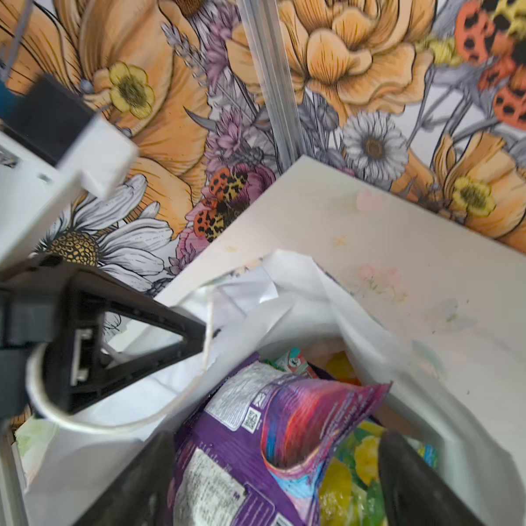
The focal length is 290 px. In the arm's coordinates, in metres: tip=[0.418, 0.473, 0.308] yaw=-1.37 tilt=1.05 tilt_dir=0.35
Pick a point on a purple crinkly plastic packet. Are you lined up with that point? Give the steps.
Purple crinkly plastic packet: pixel (262, 435)
Spot straight below the gripper: (306, 458)
Gap right in the image ≈ -0.029 m
Gap up in the image ≈ 0.012 m
Image right, in the arm's axes = (cos(yaw), sin(yaw)) = (cos(-1.37), sin(-1.37)) = (0.199, -0.980)
Image up, in the arm's axes = (-sin(yaw), cos(yaw)) = (0.980, 0.199)
Move = gap right × image right + gap up × image up = -0.029 × (0.199, -0.980) + 0.012 × (0.980, 0.199) = (0.006, 0.031) m
Goal = tip + move = (0.418, 0.473) + (0.006, 0.031) = (0.424, 0.504) m
Length of the move = √(0.006² + 0.031²) = 0.032 m
Lined up (within 0.02 m)? 0.032 ≥ 0.02, so no
